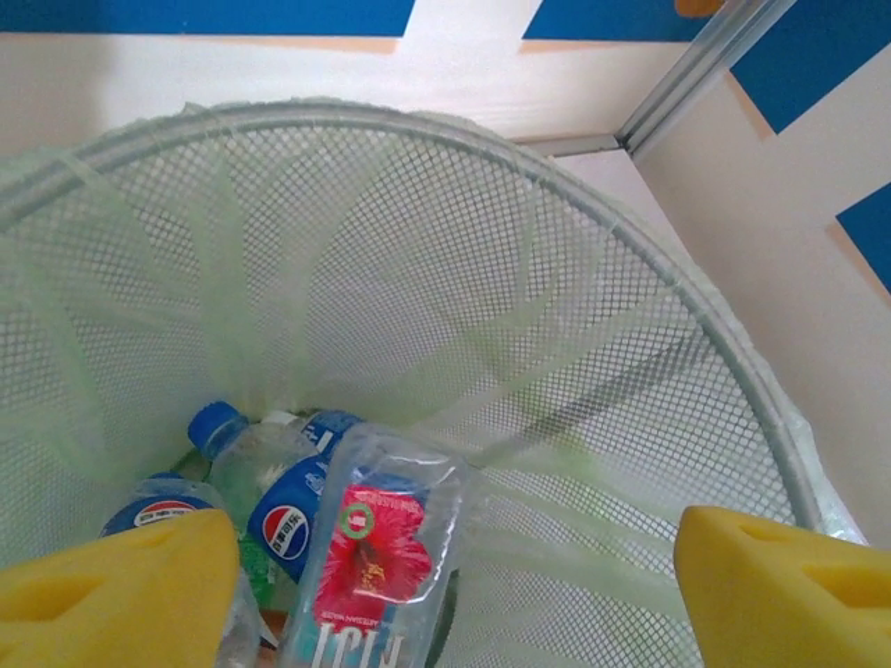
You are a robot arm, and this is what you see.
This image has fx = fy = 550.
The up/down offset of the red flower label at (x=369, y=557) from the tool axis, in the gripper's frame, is 92 mm down.
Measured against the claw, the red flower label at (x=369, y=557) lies left.
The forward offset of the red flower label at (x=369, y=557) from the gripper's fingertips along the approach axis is 78 mm.
